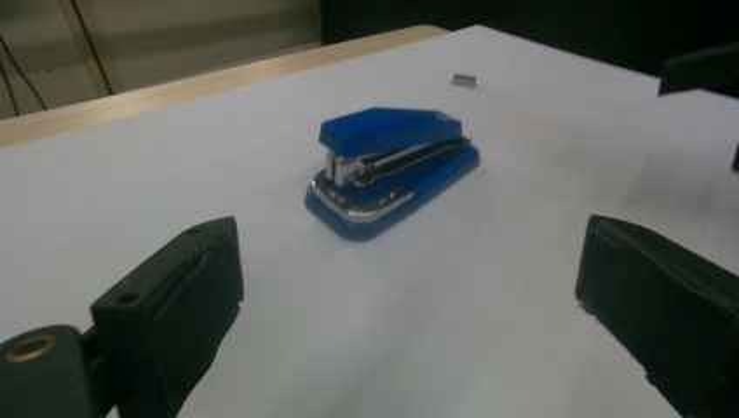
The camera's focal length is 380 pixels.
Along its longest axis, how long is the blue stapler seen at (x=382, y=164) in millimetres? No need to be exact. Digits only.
111

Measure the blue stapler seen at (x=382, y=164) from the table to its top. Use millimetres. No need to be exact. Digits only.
58

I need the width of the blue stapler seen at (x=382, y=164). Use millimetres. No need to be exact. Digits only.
70

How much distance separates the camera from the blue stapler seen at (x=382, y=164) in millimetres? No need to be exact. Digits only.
233

